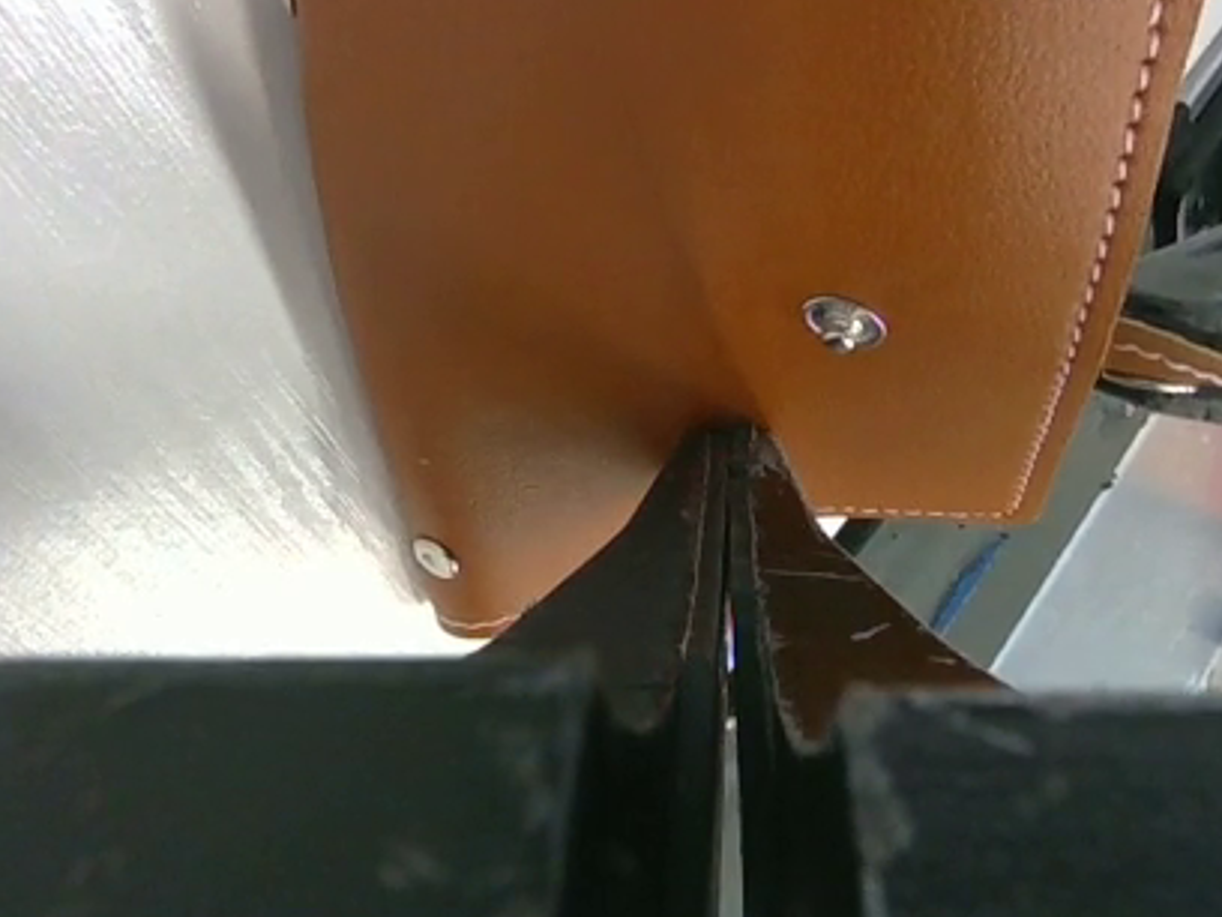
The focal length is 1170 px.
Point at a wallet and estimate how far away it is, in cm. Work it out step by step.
Location: (702, 127)
Edge pixels: (324, 221), (1174, 95)
Size in the image = sqrt((1174 - 324)^2 + (221 - 95)^2) = 859 px
True size ≈ 8.2 cm
Depth = focal length * true size / size in the image = 1170 * 8.2 / 859 = 11.2 cm
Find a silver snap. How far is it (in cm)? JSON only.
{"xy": [843, 325], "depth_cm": 12.4}
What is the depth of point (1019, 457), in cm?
13.7
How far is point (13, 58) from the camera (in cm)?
9.6
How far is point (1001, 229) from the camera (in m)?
0.11
